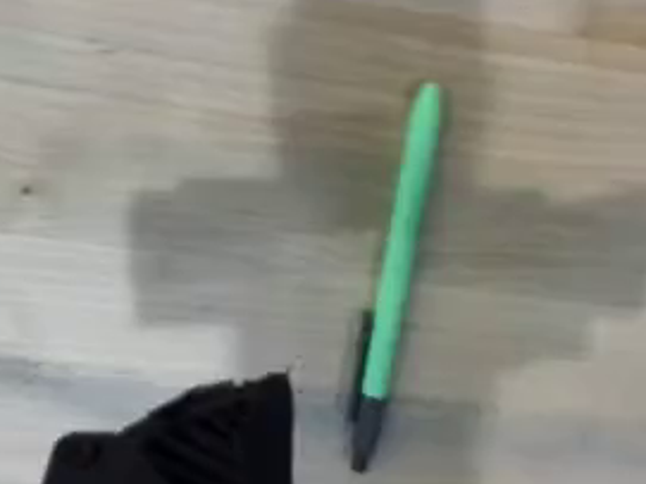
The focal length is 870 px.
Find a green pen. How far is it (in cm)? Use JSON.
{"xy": [425, 122], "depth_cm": 29.0}
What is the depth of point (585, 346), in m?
0.331
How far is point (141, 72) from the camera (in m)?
0.285
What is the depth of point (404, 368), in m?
0.330
